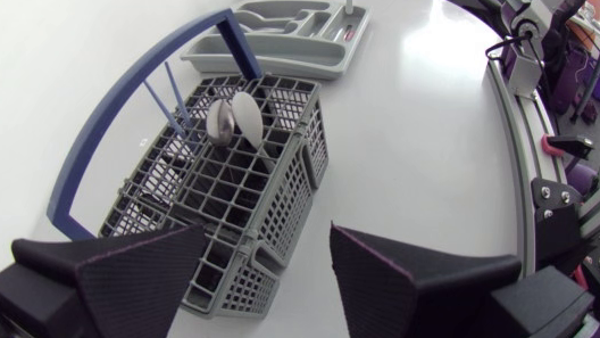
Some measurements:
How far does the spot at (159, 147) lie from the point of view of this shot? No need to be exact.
235 millimeters
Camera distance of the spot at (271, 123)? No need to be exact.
222 millimeters
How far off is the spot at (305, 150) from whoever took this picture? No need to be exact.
236 millimeters
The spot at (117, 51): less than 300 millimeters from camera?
Nope
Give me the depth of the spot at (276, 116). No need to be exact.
217 millimeters
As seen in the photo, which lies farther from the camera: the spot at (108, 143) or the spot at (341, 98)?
The spot at (108, 143)
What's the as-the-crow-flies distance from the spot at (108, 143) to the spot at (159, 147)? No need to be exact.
362 millimeters
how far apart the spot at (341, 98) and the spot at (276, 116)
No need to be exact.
203 millimeters
